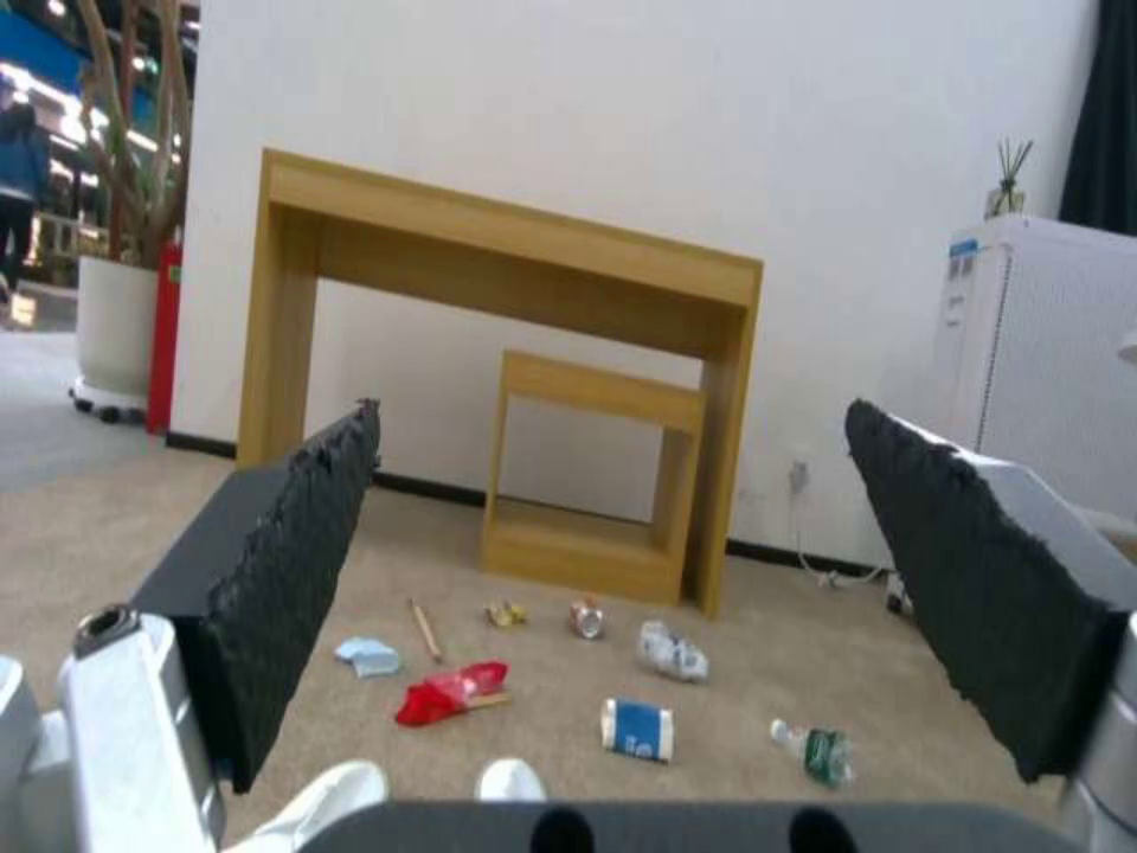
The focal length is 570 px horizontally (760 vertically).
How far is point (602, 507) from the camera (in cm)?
217.2
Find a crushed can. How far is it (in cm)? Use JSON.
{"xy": [637, 730], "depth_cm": 96.5}
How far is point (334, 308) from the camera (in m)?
2.08
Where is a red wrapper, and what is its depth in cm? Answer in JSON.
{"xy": [439, 697], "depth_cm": 94.5}
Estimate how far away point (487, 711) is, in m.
1.00
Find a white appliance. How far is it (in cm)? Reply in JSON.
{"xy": [1032, 386], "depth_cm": 164.4}
